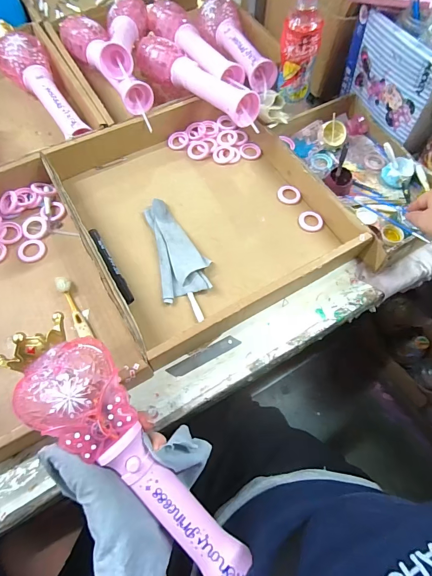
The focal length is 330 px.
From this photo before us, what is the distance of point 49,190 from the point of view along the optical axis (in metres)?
0.520

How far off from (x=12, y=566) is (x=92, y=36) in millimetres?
871

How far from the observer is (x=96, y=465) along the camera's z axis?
30.0 cm

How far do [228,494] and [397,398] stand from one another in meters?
0.758

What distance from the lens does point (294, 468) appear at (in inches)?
18.01

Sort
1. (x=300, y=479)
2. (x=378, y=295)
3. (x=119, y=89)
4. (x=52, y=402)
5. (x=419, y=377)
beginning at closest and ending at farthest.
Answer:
(x=52, y=402) → (x=300, y=479) → (x=378, y=295) → (x=119, y=89) → (x=419, y=377)

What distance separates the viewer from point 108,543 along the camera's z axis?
11.35 inches

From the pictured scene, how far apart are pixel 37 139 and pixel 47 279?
29.0 centimetres

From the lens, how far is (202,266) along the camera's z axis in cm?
46.5

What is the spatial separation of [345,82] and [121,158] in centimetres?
43.2

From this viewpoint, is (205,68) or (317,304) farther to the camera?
(205,68)

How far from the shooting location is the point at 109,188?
21.29 inches

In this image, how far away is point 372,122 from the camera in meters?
0.582

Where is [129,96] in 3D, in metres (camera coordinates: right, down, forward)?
(-0.140, -0.312, 0.538)

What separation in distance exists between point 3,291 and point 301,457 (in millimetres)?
480

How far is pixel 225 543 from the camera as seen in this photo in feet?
1.067

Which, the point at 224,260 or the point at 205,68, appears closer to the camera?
the point at 224,260

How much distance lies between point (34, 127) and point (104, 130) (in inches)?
6.49

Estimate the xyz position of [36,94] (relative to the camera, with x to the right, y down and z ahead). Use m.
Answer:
(-0.320, -0.344, 0.588)

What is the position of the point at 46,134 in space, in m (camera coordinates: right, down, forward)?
(-0.303, -0.276, 0.592)

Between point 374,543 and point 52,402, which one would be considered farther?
point 52,402

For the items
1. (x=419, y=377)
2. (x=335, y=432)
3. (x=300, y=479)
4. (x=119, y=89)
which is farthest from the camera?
(x=335, y=432)

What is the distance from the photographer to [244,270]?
1.583 ft
